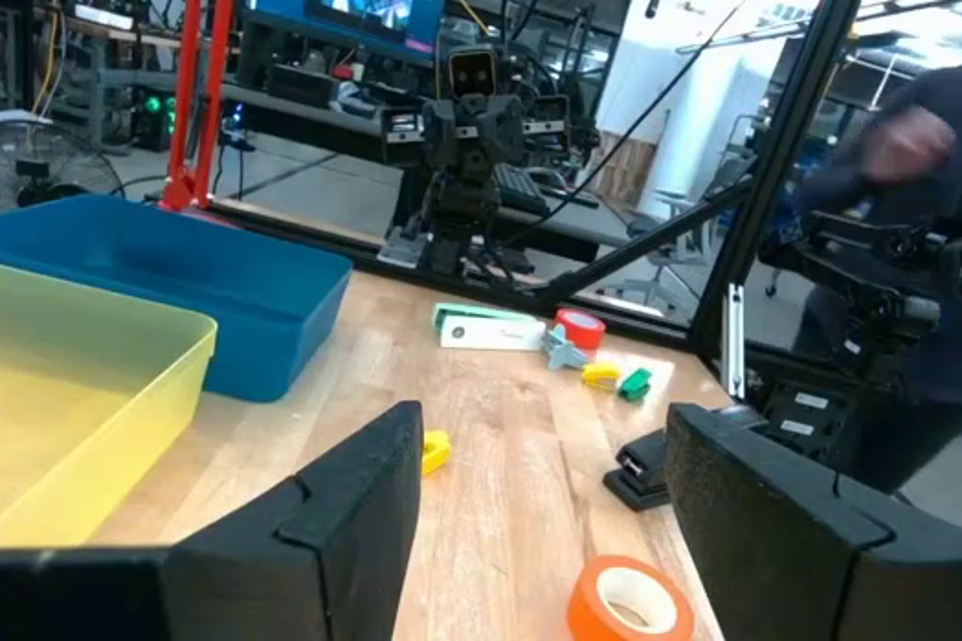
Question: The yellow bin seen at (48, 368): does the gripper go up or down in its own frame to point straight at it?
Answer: down

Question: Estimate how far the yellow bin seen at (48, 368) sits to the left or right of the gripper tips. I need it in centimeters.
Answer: left by 29.8

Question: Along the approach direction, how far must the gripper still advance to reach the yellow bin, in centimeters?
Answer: 25.6

